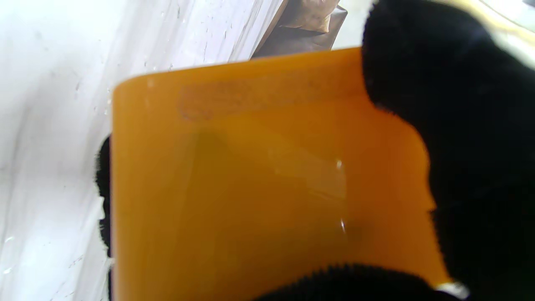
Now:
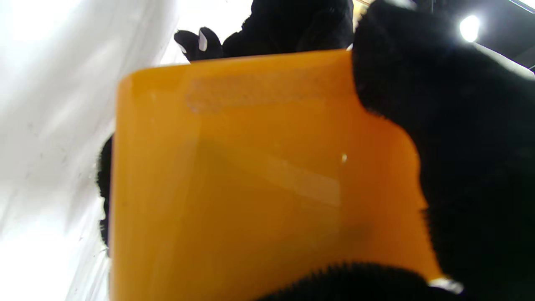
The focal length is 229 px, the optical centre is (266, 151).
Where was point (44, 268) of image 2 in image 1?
[66, 201]
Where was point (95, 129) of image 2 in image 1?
[107, 59]
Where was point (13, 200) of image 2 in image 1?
[27, 117]
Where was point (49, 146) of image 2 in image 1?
[60, 65]
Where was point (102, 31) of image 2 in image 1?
out of view
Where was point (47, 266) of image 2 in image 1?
[69, 200]
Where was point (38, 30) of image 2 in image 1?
out of view
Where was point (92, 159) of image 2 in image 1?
[107, 93]
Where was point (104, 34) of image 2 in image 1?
out of view
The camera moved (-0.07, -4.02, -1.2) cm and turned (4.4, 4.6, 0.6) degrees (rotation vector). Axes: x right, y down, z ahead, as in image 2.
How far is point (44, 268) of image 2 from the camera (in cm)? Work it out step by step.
Same point in image 1: (66, 201)
Lens distortion: small
With the camera's turn undone = (66, 201) rotated by (-4.4, -4.6, -0.6) degrees = (27, 227)
Disparity in y = 227 - 268 = -41 px
Pixels from centre = 227 - 151 = 76 px
Depth = (focal length * move down - pixels from centre * move ahead) / disparity = (229 * (-4.02) - 76 * (-1.2)) / (-41) = (-920.58 - (-91.2)) / (-41) = -829.38 / (-41) = 20.2 cm
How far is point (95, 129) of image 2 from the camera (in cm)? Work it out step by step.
Same point in image 1: (107, 59)
Lens distortion: small
With the camera's turn undone = (107, 59) rotated by (-4.4, -4.6, -0.6) degrees = (82, 76)
Disparity in y = 76 - 129 = -53 px
Pixels from centre = 76 - 151 = -75 px
Depth = (focal length * move down - pixels from centre * move ahead) / disparity = (229 * (-4.02) - (-75) * (-1.2)) / (-53) = (-920.58 - 90) / (-53) = -1010.58 / (-53) = 19.1 cm
